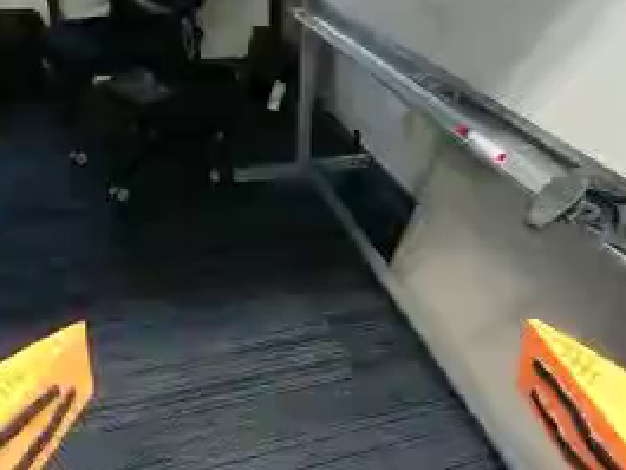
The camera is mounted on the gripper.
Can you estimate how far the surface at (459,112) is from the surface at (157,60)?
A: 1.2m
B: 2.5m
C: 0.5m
A
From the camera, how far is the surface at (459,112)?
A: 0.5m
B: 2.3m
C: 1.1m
C
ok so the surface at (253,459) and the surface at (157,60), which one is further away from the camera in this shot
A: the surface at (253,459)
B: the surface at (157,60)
B
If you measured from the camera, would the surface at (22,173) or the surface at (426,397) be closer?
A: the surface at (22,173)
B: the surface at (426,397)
B
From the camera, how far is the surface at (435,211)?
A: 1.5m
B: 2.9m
A
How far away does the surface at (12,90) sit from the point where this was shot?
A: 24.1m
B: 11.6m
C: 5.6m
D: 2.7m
D
